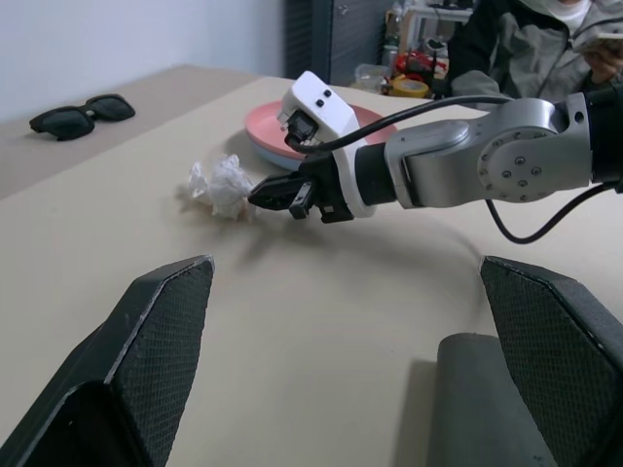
What's the z-distance of the seated person at [526, 44] from the camera in centimetres? 94.0 cm
Would you say the spot at pixel [465, 161] lies more than 20 cm from where the camera is? Return a boolean. true
the camera and the spot at pixel [70, 172] more than 100 cm apart? Return a boolean. false
Depth to the spot at pixel [492, 24], please. Give it in centimetres. 97.5 cm
